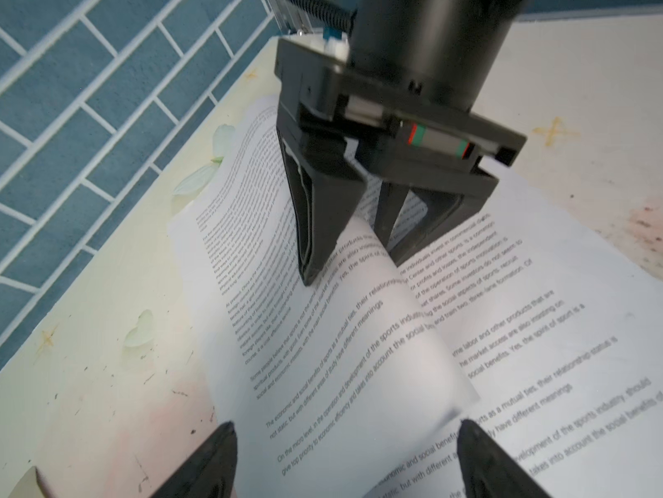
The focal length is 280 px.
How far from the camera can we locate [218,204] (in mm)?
292

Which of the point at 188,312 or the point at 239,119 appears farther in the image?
the point at 239,119

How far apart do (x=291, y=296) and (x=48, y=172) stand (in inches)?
12.80

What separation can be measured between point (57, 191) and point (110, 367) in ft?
0.71

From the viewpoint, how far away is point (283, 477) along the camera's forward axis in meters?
0.15

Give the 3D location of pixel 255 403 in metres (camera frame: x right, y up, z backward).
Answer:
(-0.049, -0.094, -0.177)

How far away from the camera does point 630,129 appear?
0.557ft

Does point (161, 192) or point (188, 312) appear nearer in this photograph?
point (188, 312)

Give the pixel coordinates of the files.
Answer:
(366, 336)

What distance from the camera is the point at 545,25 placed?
23.9 centimetres

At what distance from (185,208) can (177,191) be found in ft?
0.12

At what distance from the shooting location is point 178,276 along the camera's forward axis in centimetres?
26.5

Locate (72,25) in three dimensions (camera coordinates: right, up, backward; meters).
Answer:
(-0.259, 0.208, -0.312)

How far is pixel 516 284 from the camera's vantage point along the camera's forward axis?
15.2 cm

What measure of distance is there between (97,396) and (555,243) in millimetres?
354

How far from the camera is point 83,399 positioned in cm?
23.8

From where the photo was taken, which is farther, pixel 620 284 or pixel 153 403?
pixel 153 403

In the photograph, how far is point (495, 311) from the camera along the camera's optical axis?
0.490 ft
